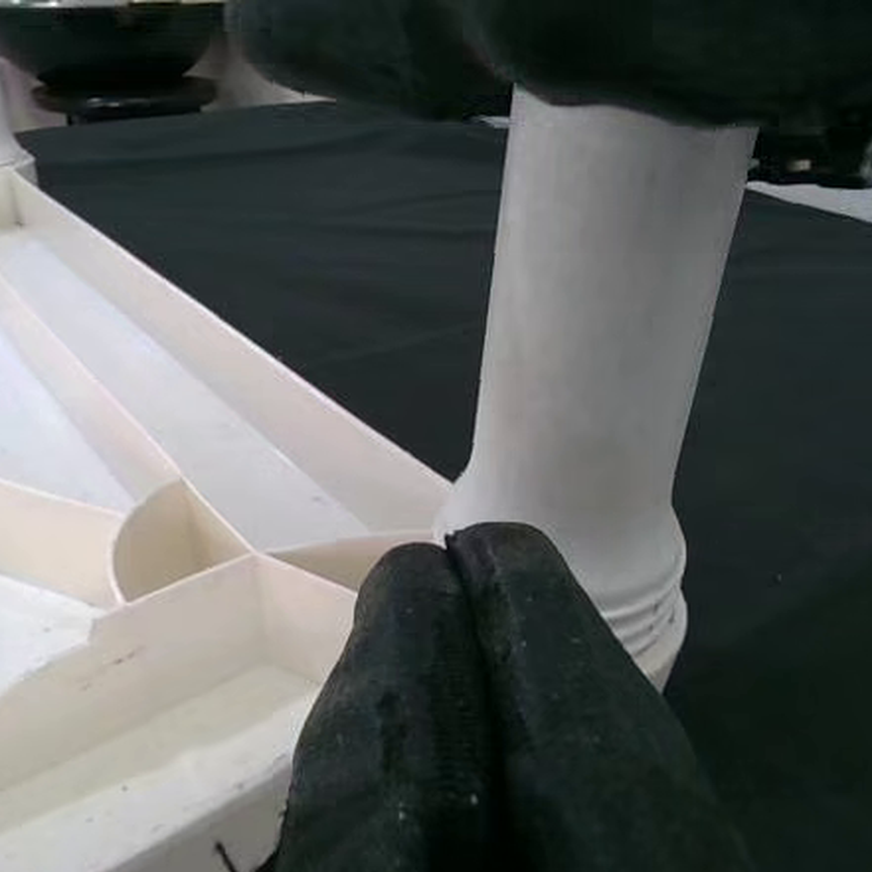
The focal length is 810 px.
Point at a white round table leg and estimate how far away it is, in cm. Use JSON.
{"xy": [621, 198], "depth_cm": 10.5}
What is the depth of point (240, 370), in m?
0.26
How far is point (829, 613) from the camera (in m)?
0.20
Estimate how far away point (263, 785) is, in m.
0.12
